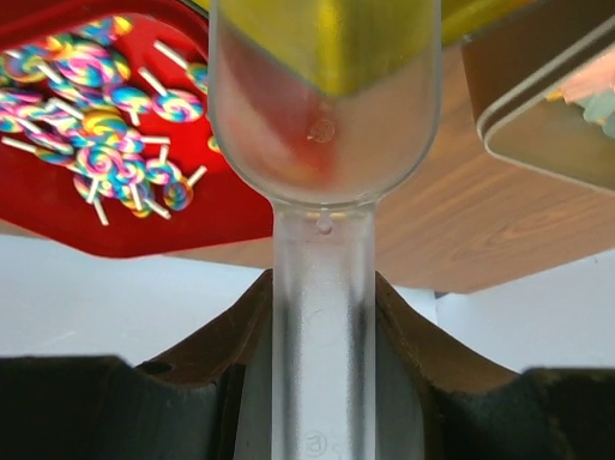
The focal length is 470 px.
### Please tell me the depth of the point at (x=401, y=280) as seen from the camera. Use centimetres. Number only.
63

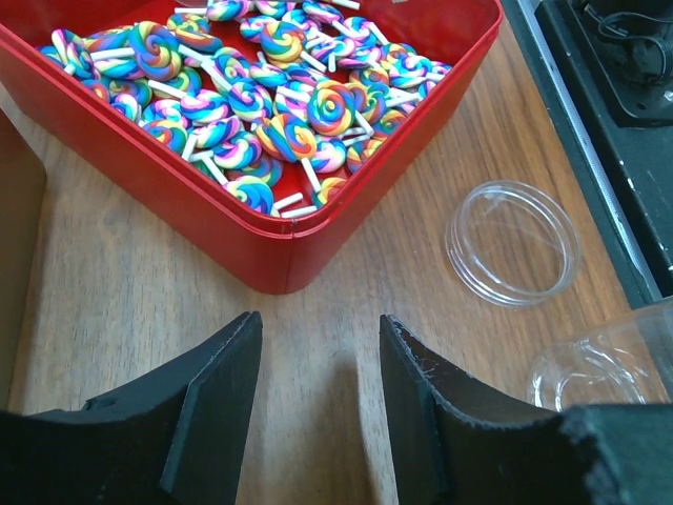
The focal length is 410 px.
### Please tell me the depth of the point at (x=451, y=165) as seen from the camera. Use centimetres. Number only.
23

